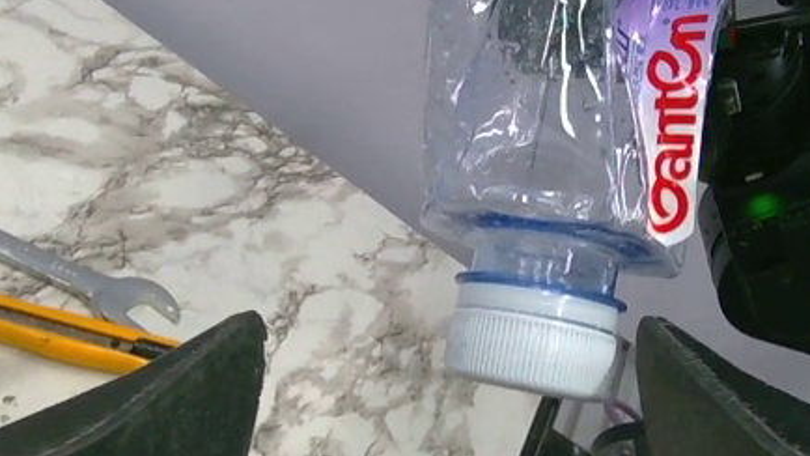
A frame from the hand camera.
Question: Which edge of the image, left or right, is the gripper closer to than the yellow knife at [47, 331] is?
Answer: right

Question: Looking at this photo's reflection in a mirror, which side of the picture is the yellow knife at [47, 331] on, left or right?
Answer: right

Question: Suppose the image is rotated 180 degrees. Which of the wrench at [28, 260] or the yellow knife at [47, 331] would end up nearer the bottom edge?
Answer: the wrench

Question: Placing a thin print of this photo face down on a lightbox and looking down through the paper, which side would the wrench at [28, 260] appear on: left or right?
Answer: right

